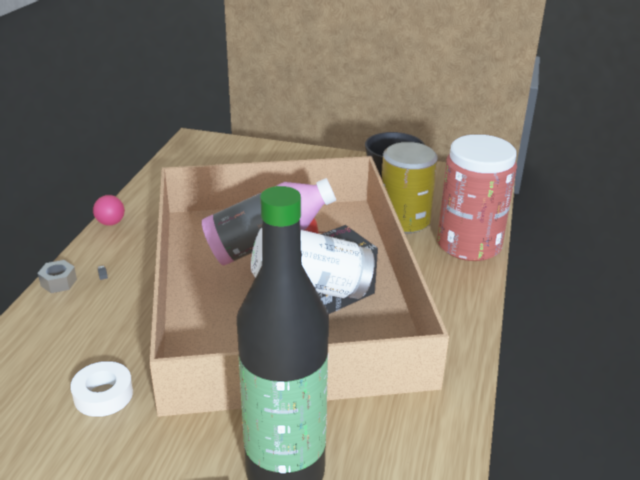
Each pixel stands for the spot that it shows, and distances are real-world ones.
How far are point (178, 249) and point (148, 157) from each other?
2.082 meters

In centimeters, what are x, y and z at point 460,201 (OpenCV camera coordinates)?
(18.0, -4.9, 96.6)

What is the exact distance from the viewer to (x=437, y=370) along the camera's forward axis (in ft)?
2.611

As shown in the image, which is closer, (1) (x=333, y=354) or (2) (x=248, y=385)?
(2) (x=248, y=385)

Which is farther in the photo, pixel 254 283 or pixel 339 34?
pixel 339 34

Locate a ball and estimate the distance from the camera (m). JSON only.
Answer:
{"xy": [109, 210], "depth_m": 1.046}

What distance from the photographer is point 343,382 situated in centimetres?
78.6

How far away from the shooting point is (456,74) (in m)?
1.445

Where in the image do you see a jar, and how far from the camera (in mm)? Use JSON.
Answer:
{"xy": [476, 197], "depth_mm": 952}

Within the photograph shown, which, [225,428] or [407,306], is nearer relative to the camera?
[225,428]

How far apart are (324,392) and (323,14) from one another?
97.8 cm

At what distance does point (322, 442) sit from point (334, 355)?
107mm

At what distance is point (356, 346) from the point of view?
76.0cm

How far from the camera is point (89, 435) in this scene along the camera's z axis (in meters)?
0.753

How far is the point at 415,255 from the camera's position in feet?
3.354

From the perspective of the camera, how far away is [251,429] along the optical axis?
65.6 centimetres

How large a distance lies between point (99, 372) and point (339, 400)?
0.841 feet

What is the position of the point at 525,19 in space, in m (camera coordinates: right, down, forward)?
(0.370, -0.397, 1.358)

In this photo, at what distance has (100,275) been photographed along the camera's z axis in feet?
3.161
